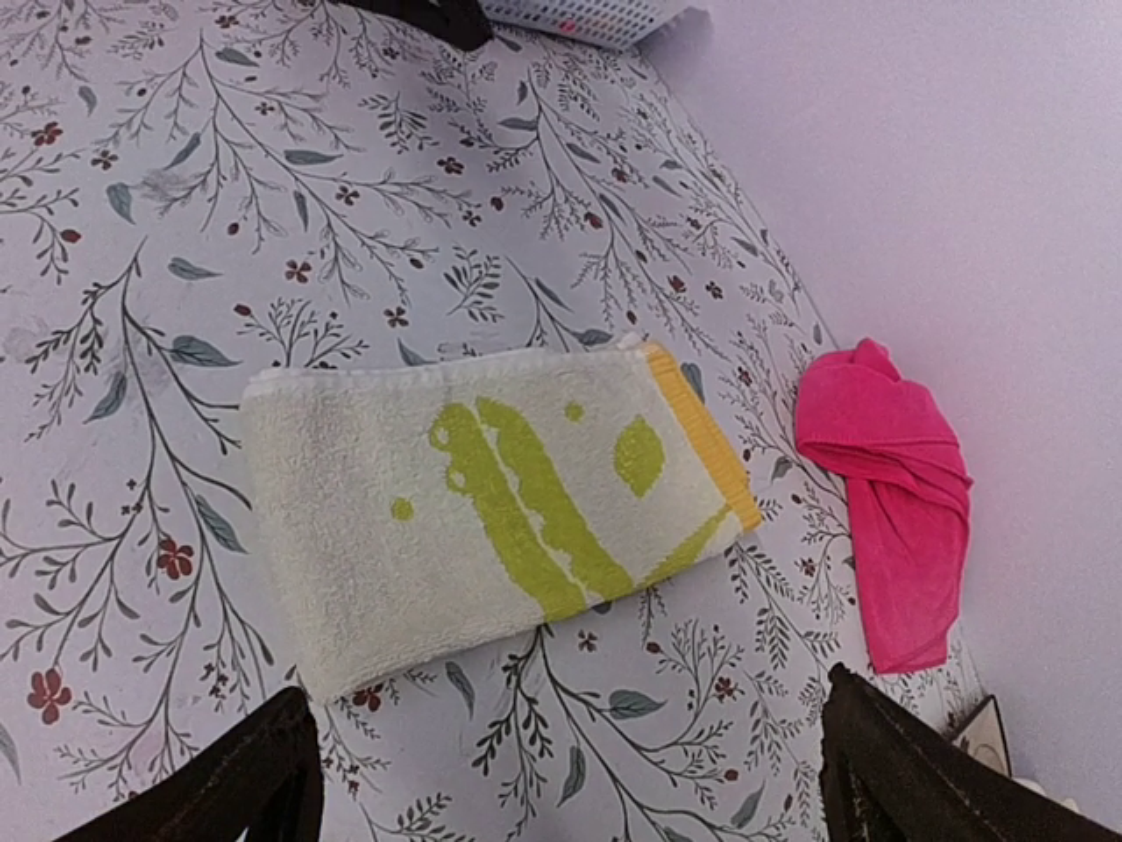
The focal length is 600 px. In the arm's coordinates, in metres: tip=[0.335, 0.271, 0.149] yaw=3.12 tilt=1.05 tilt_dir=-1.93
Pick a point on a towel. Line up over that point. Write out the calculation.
Towel: pixel (449, 507)
Where the gripper would land: (385, 719)
Offset right in the picture: about 0.018 m
Offset up in the picture: about 0.086 m
Picture right, in the arm's axes = (cos(yaw), sin(yaw)) = (cos(3.12), sin(3.12)) = (-1.000, 0.022)
Picture up, in the arm's axes = (-sin(yaw), cos(yaw)) = (-0.022, -1.000)
Move = offset right * picture right + offset up * picture up = 0.018 * (-1.000, 0.022) + 0.086 * (-0.022, -1.000) = (-0.020, -0.086) m
New position = tip + move = (0.335, 0.271) + (-0.020, -0.086) = (0.315, 0.185) m
Distance to move = sqrt((-0.020)^2 + (-0.086)^2) = 0.088 m
Lined up to begin with (within 0.02 m)? 0.088 >= 0.02, so no
